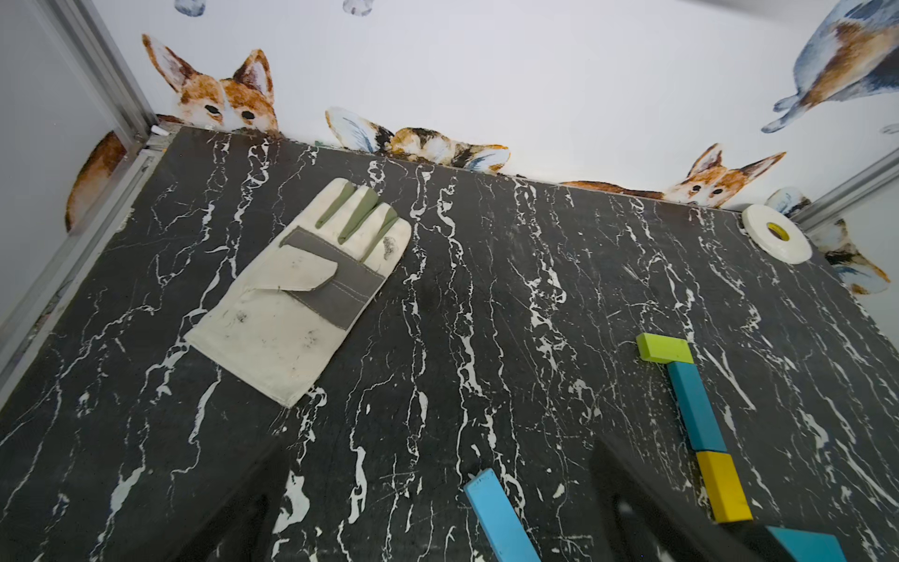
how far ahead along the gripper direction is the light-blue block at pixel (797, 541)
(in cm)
9.9
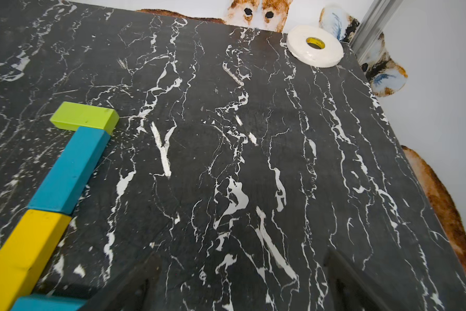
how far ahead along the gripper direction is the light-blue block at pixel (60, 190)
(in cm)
7.3
